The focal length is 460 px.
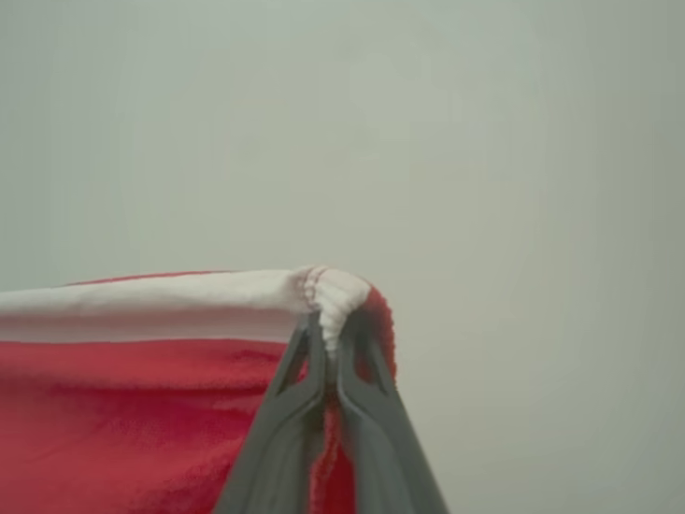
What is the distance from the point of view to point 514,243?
1.581 feet

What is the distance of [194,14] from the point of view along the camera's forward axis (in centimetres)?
62.6

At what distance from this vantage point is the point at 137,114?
0.658m

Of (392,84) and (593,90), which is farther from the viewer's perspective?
(392,84)

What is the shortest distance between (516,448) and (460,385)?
0.303ft

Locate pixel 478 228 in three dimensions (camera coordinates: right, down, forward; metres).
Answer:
(0.147, -0.030, 0.492)

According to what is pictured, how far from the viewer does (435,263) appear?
50.3cm

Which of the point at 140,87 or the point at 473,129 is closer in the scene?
the point at 473,129

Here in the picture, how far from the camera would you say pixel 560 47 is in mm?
486

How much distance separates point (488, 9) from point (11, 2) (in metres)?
0.709

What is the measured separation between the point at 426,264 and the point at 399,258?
0.101 ft

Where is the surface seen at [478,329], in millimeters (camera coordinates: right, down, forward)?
(150, 79, 491)

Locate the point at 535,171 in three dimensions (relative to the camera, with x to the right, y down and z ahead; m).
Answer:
(0.201, -0.087, 0.479)

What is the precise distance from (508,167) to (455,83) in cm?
10.8

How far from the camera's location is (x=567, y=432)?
472 mm

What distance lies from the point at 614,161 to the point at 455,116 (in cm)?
16.7

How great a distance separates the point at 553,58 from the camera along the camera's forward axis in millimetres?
484

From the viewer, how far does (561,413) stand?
0.476 meters

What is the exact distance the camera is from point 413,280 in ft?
1.667

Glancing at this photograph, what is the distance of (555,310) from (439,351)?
0.426 feet
